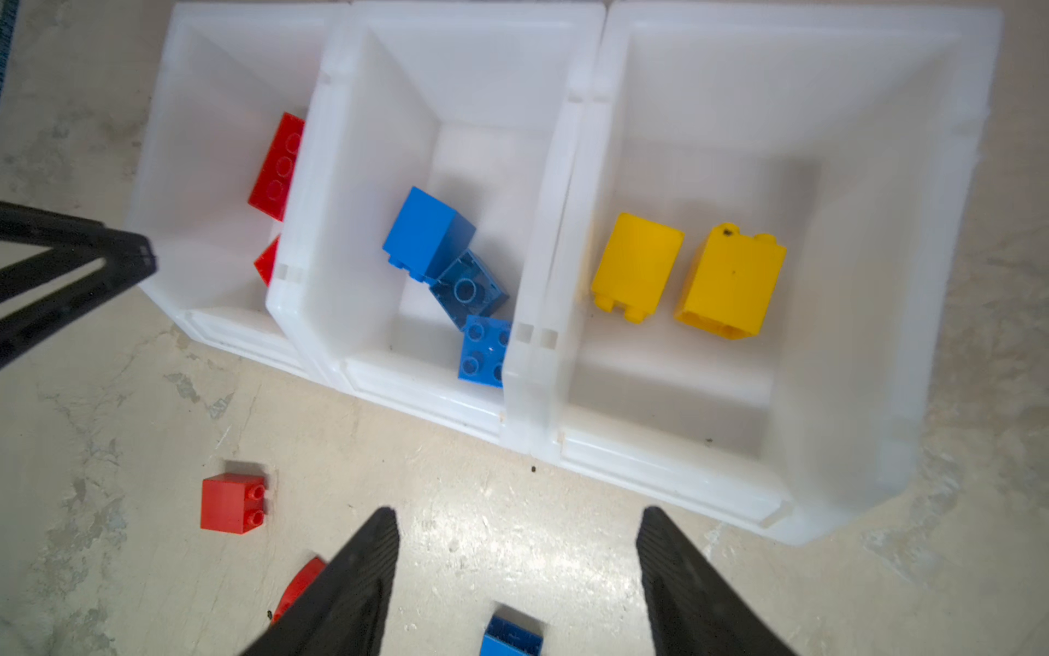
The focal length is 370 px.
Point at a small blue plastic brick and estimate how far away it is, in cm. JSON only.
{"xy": [431, 233], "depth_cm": 20.6}
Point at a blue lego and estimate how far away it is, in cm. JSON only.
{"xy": [486, 335], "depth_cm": 18.6}
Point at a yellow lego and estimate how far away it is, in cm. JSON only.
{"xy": [642, 247], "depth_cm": 17.5}
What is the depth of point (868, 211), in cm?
14.0
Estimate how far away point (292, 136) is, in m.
0.250
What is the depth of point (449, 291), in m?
0.216
